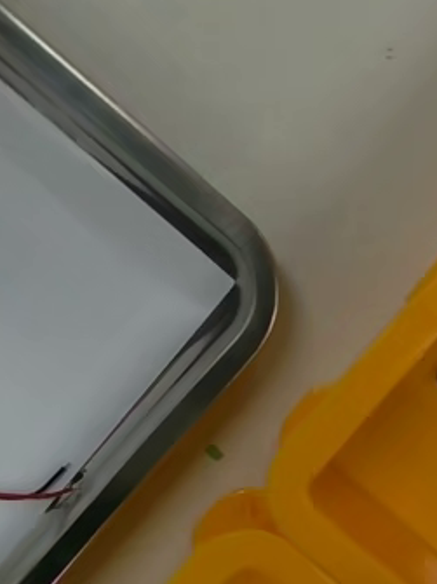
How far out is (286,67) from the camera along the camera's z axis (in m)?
0.297

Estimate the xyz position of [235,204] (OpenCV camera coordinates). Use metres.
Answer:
(0.008, -0.038, 0.301)

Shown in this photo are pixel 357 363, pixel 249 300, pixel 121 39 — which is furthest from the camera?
pixel 121 39

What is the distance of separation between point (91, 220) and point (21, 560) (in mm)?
151

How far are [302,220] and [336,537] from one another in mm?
133

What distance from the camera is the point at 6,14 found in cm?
27.6

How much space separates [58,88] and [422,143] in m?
0.153

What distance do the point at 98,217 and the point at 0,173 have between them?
4.6cm

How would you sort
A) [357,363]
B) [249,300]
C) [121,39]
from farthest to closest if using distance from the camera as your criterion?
[121,39], [249,300], [357,363]

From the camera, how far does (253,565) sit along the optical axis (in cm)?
24.3

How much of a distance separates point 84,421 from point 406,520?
0.151m

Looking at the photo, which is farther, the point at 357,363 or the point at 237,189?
the point at 237,189

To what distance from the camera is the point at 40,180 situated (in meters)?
0.305

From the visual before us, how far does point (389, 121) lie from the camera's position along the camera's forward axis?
0.968 ft

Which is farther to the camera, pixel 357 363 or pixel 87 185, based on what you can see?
pixel 87 185

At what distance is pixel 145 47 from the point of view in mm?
300

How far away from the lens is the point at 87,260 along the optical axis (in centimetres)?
30.5

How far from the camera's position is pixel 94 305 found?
30.6cm

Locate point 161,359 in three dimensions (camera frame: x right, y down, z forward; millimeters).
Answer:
(-25, 30, 306)

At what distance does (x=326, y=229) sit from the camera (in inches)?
11.78

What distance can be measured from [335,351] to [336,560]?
0.093 m

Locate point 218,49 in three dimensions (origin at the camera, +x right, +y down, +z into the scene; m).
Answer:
(0.000, -0.104, 0.298)
